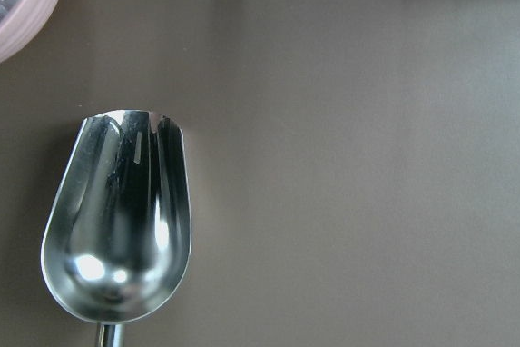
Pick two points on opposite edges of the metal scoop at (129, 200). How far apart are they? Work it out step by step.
Actual size ≈ 14.8 cm
Edge pixels: (93, 322), (156, 114)
Size in the image = √((156 - 93)² + (322 - 114)²) = 217 px
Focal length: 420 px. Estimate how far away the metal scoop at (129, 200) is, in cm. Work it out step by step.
Depth = focal length × actual size / size in the image = 420 × 14.8 / 217 = 28.6 cm
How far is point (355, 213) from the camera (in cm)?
33.4
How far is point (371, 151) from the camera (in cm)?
33.4
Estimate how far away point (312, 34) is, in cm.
32.9
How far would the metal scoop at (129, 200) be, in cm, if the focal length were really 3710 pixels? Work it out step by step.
Depth = focal length × actual size / size in the image = 3710 × 14.8 / 217 = 253.0 cm
